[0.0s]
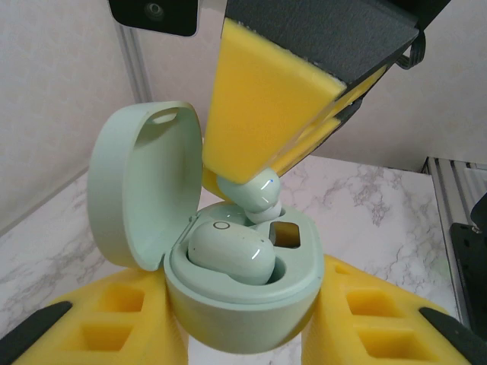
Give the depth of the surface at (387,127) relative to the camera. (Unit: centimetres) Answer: Roughly 64.4 centimetres from the viewpoint.
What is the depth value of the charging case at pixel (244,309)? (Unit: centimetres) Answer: About 5.7 centimetres from the camera.
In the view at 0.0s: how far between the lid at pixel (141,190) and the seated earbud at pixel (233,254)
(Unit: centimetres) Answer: Estimated: 3.0 centimetres.
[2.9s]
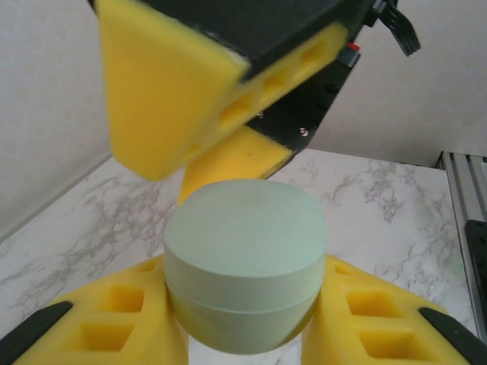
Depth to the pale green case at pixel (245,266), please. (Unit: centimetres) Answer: Maybe 5.7 centimetres.
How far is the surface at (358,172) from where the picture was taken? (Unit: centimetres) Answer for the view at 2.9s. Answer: The depth is 59.2 centimetres.
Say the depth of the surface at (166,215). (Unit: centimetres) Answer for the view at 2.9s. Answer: 53.1 centimetres from the camera.
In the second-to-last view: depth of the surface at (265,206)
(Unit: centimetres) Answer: It's 8.5 centimetres away.
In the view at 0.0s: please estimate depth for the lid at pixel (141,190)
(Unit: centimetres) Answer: 7.6 centimetres, roughly.
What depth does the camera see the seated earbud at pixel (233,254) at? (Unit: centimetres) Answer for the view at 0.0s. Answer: Its depth is about 6.5 centimetres.
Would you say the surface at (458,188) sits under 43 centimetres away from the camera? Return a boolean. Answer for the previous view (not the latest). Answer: false
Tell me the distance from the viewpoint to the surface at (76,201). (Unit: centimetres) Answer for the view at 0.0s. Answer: About 57.5 centimetres from the camera.
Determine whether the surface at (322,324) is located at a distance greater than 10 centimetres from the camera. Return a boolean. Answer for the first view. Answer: false
